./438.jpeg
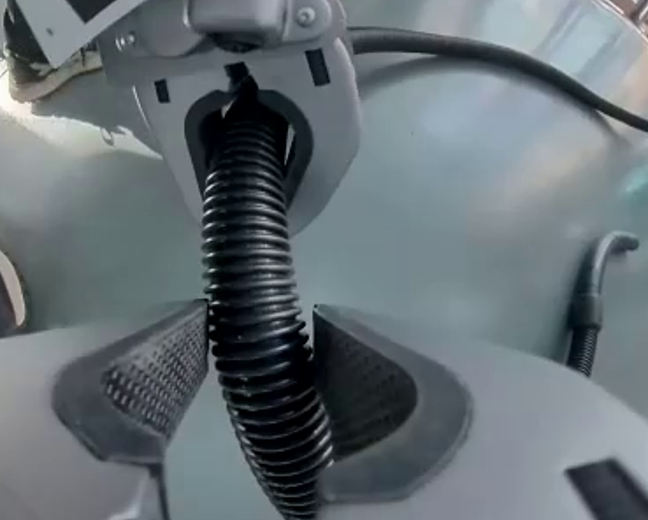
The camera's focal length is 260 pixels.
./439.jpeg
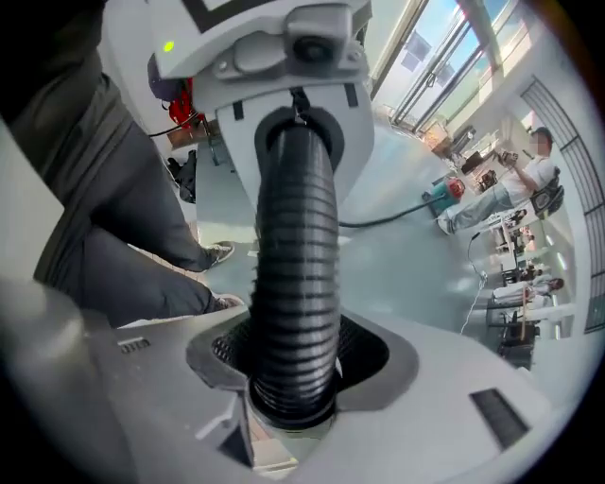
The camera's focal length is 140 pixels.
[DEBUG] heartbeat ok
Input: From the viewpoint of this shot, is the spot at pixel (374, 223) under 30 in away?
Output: no
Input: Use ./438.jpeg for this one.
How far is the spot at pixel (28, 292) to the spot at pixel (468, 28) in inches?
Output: 40.2 in
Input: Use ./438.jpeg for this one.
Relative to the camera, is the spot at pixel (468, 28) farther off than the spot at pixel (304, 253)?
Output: yes
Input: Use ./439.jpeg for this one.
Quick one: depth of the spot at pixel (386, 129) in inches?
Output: 72.8 in
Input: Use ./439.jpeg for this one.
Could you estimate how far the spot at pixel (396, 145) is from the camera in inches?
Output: 68.7 in
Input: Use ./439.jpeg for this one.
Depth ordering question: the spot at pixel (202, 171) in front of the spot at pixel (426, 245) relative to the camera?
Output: yes
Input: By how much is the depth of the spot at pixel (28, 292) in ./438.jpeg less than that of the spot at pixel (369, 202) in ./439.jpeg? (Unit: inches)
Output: 36.7 in
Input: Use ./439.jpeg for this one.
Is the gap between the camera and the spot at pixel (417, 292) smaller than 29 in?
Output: no
